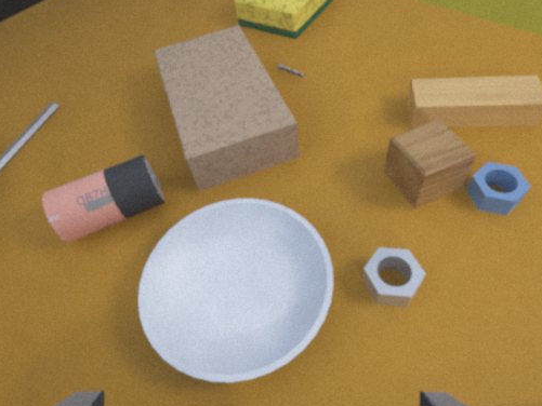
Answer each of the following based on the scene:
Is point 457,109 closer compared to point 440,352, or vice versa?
point 440,352

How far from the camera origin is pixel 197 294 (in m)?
0.210

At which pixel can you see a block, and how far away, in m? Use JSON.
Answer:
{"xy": [477, 100], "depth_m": 0.251}

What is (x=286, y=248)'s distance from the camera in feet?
0.715

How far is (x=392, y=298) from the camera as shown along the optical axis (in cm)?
19.1

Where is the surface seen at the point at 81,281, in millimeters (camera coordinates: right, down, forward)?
(-110, 46, 228)

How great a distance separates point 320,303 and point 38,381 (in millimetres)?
146

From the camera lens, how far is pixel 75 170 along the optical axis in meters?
0.283

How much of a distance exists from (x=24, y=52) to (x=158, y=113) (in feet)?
0.630

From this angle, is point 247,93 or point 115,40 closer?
point 247,93

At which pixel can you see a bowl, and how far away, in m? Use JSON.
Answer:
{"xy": [236, 289], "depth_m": 0.209}

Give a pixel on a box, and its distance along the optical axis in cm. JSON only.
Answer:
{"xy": [225, 108], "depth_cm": 25.4}

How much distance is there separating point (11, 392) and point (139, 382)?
2.56 inches

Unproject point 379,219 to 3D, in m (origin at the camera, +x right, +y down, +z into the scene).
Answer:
(0.063, 0.010, 0.229)

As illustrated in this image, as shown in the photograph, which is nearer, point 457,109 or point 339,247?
point 339,247

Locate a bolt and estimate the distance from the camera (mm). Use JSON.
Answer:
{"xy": [290, 70], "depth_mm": 317}

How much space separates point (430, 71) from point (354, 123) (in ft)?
0.267

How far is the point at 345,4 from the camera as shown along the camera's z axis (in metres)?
0.373

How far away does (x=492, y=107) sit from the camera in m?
0.249

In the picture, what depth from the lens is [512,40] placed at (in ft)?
1.028

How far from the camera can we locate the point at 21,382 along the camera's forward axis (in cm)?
19.7

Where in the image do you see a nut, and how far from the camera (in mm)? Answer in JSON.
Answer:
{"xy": [398, 264], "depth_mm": 204}

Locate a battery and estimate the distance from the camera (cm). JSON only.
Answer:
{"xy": [102, 199], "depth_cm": 22.6}
